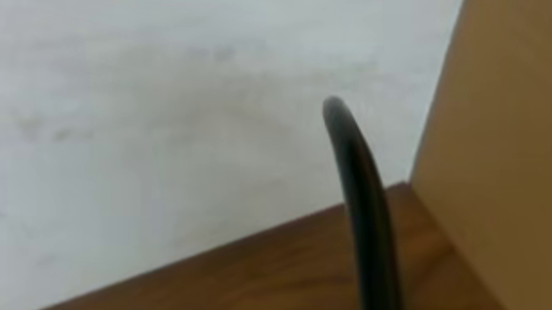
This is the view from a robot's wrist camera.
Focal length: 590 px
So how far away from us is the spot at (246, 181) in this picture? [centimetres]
Around 37.5 cm.
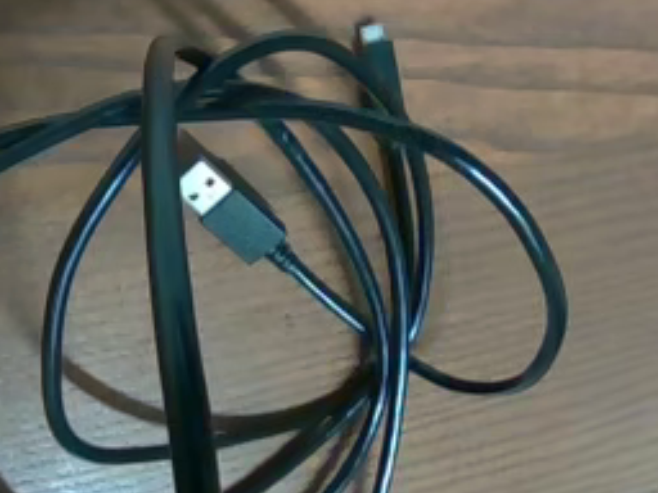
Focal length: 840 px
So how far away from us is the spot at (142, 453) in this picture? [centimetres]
Around 22.5 cm.
